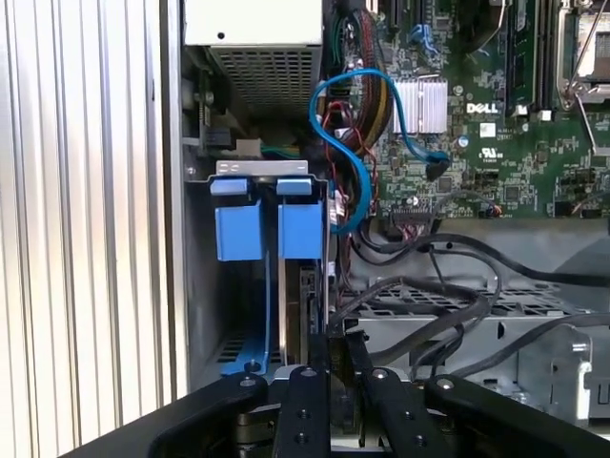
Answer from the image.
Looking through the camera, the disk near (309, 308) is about 19 cm away.
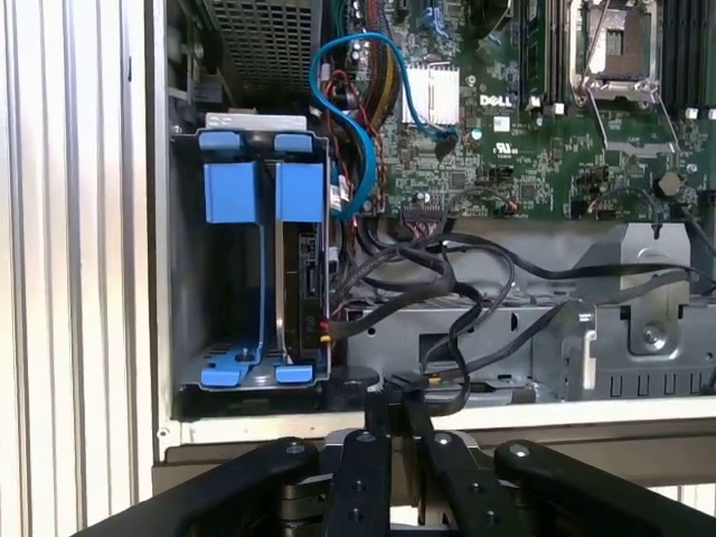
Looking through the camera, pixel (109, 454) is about 34 cm away.
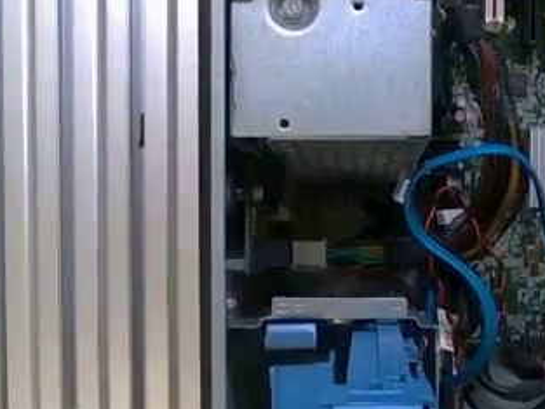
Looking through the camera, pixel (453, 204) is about 32 cm away.
